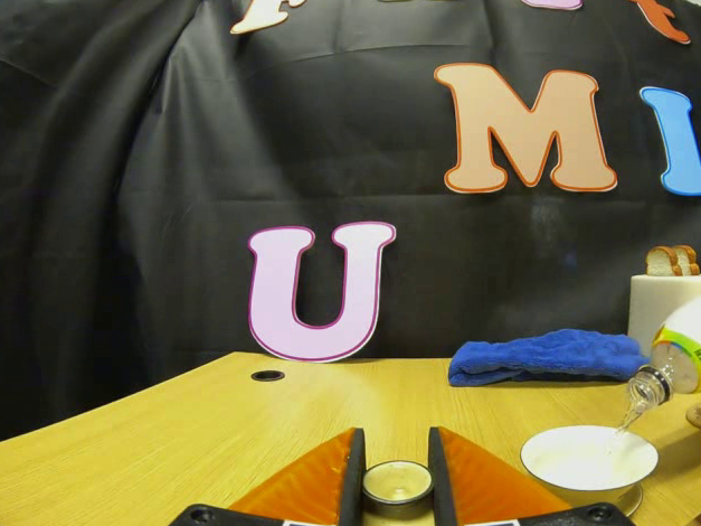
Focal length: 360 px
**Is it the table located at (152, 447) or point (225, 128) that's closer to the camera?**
the table located at (152, 447)

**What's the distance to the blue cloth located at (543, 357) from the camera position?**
roughly 41.3 cm

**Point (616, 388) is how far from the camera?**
roughly 34.5 cm

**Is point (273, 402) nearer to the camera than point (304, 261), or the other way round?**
point (273, 402)

